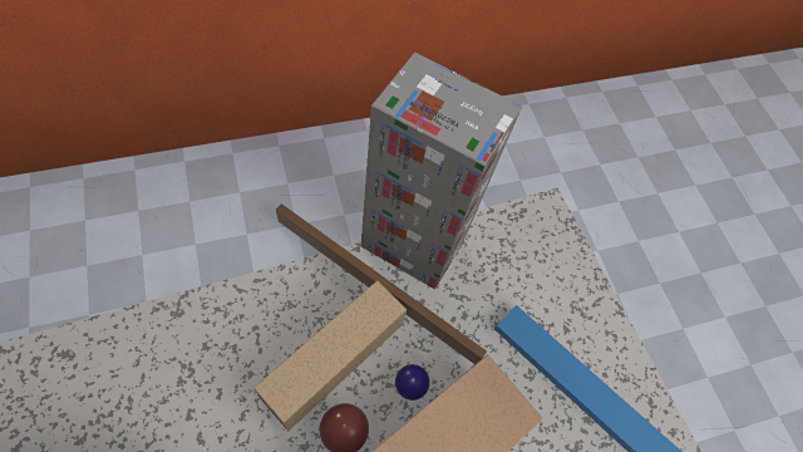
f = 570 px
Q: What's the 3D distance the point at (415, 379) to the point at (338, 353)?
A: 6.9cm
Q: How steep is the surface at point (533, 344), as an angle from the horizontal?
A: 0 deg
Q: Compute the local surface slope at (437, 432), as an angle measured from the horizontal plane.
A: 0 deg
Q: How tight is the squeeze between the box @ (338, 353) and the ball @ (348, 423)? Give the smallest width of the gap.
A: 1.3cm
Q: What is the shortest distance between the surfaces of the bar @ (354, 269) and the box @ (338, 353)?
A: 0.5cm
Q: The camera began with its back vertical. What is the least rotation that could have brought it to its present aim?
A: 62 deg
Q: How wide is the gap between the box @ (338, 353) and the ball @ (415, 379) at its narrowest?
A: 2.9cm
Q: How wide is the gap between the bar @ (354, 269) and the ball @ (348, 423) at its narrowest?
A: 9.5cm
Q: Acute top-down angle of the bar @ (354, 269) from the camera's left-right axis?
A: 36 deg
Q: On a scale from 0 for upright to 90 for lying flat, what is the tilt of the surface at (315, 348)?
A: 90 deg
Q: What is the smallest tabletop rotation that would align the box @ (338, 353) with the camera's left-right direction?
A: 45 deg
